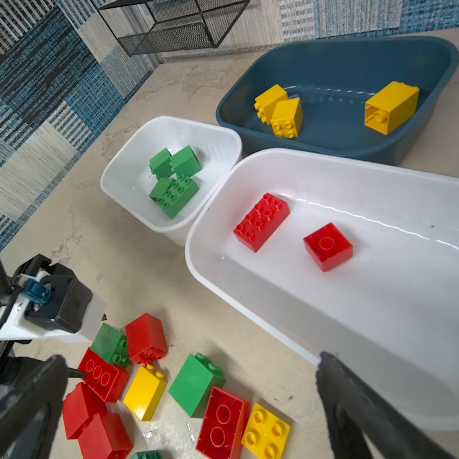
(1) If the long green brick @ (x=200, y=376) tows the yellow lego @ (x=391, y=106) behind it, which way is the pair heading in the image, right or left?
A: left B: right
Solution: A: left
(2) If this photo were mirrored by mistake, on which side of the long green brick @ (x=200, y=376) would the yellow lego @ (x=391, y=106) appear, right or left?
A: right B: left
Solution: B: left
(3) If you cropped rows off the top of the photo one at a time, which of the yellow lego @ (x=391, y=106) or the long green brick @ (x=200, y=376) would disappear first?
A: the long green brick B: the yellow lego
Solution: B: the yellow lego
